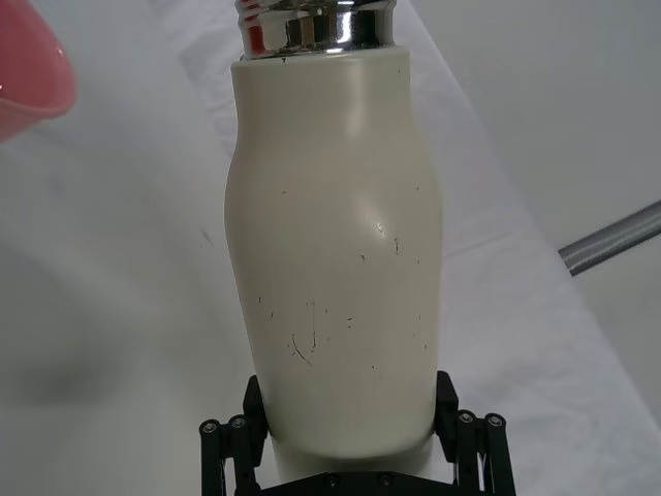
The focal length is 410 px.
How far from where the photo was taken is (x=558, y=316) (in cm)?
51.0

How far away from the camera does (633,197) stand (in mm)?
658

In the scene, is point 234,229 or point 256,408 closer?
point 234,229

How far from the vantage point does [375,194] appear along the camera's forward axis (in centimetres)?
10.5

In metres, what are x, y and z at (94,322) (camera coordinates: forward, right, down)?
(0.203, -0.120, 0.034)

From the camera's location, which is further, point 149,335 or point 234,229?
point 149,335

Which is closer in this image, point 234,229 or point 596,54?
point 234,229

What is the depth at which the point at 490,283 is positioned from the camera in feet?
1.715

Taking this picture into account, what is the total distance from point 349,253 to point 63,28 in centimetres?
35.4

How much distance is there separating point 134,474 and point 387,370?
134mm

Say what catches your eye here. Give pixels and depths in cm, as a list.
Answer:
- pink cup lid [32,72]: 13.6 cm
- thermos [333,259]: 10.8 cm

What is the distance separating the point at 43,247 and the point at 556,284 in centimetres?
52.7

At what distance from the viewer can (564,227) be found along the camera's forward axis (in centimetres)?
68.2

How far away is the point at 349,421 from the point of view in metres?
0.135

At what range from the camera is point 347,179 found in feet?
0.335

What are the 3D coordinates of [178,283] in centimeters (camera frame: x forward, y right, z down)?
(28.6, -11.0, 2.1)

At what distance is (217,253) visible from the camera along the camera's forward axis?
1.195 ft

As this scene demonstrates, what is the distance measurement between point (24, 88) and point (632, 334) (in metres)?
0.840
